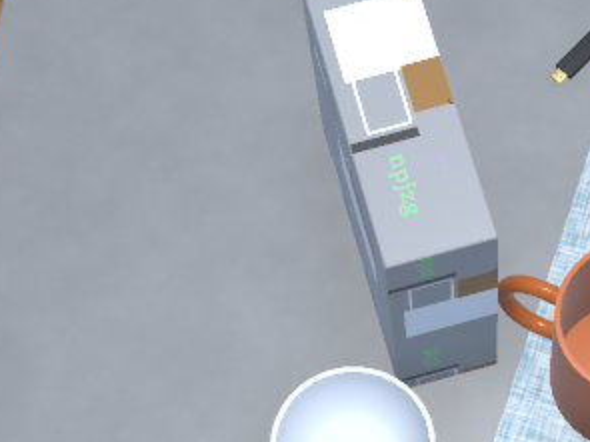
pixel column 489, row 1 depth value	1.42 m
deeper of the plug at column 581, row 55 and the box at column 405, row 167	the plug
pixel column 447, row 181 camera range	1.16 m
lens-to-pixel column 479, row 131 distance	1.39 m
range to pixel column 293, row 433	1.32 m
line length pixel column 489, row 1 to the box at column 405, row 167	0.28 m
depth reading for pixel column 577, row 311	1.32 m
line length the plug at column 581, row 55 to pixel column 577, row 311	0.17 m
